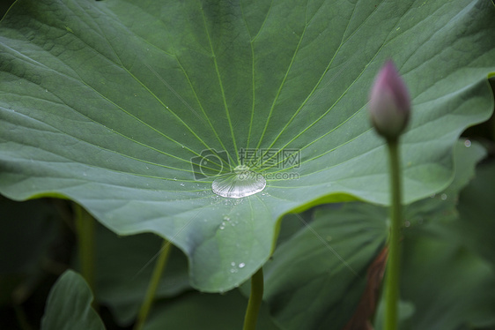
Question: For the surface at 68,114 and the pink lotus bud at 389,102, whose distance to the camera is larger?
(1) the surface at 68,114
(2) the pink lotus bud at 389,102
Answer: 1

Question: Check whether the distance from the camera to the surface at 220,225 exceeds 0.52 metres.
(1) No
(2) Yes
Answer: 2

